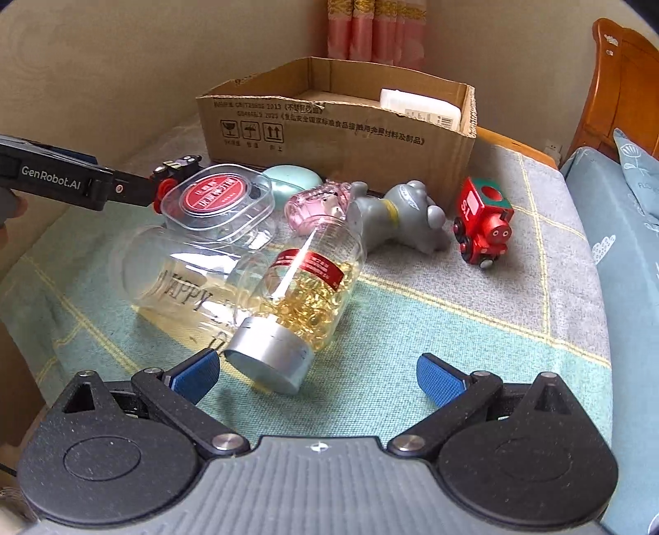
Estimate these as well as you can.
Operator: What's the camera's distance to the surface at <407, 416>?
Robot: The camera is 5.7 inches from the surface at <407, 416>.
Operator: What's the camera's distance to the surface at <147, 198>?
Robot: The camera is 7.0 inches from the surface at <147, 198>.
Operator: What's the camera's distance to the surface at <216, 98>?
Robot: The camera is 9.3 inches from the surface at <216, 98>.
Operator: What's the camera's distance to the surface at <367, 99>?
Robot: The camera is 16.0 inches from the surface at <367, 99>.
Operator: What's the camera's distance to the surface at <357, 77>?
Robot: The camera is 15.2 inches from the surface at <357, 77>.
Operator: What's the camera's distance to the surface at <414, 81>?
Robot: The camera is 14.1 inches from the surface at <414, 81>.
